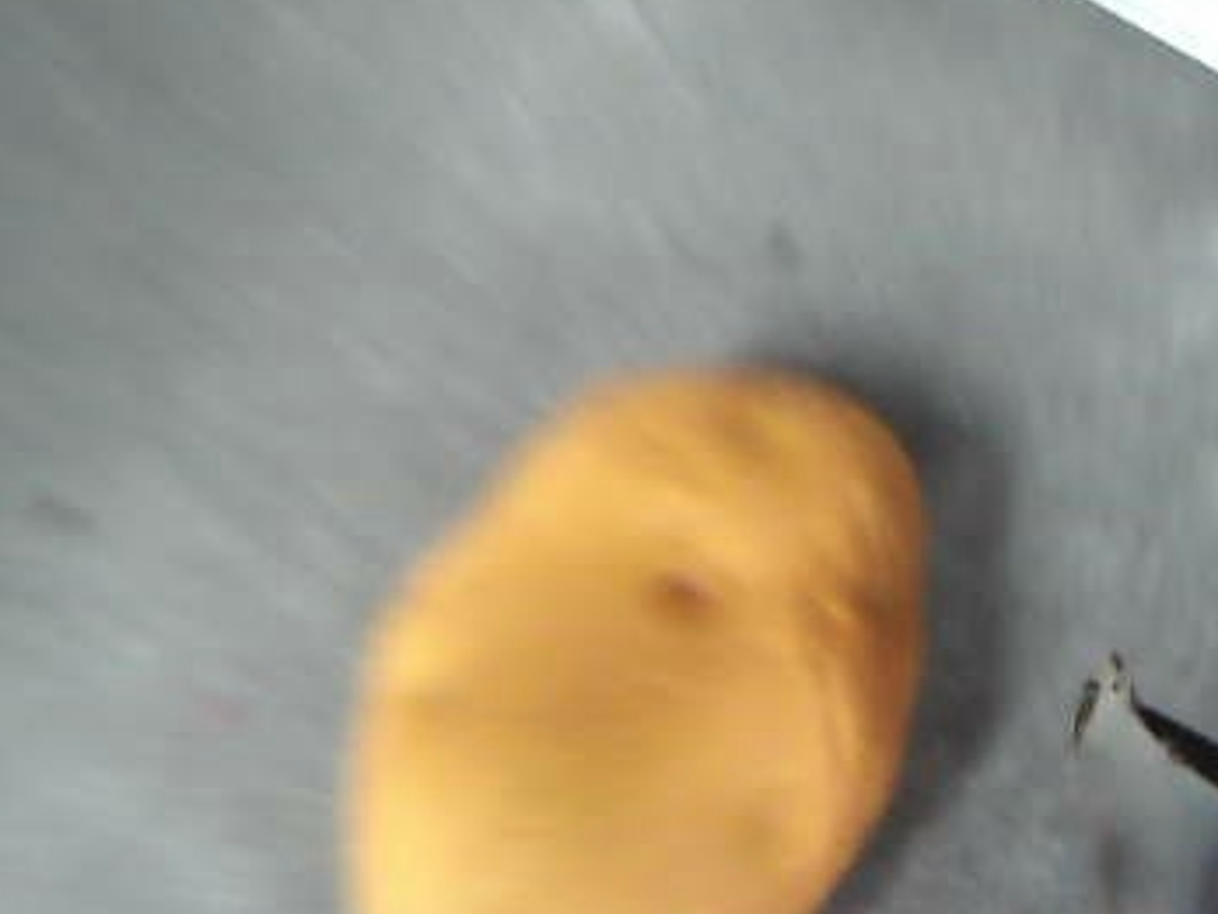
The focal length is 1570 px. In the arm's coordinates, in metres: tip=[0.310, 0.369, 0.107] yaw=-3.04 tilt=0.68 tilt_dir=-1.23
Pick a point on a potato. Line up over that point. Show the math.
Potato: at (642, 719)
Going straight down, the gripper lands at: (597, 762)
Gap right in the picture ≈ 0.004 m
Gap up in the picture ≈ 0.005 m
Picture right, in the arm's axes = (cos(yaw), sin(yaw)) = (cos(-3.04), sin(-3.04)) = (-0.995, -0.101)
Picture up, in the arm's axes = (-sin(yaw), cos(yaw)) = (0.101, -0.995)
Move = gap right × picture right + gap up × picture up = 0.004 × (-0.995, -0.101) + 0.005 × (0.101, -0.995) = (-0.003, -0.005) m
New position = tip + move = (0.310, 0.369) + (-0.003, -0.005) = (0.307, 0.364) m
Length of the move = √((-0.003)² + (-0.005)²) = 0.006 m
Lined up already (within 0.02 m)? 0.006 < 0.02, so yes
